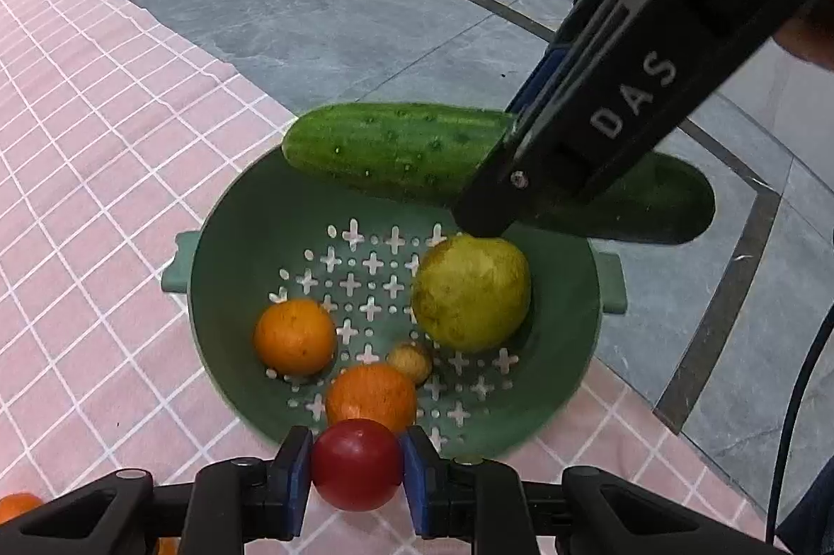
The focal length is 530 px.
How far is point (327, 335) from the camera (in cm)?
27.2
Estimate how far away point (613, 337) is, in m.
0.750
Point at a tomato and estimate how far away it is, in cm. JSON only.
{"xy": [357, 465], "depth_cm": 13.5}
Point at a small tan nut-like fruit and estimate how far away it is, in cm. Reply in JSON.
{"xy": [410, 363], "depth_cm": 27.4}
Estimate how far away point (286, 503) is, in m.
0.100
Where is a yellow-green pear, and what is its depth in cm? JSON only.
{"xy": [471, 293], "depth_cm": 25.4}
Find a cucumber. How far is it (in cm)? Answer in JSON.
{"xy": [396, 152], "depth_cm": 16.7}
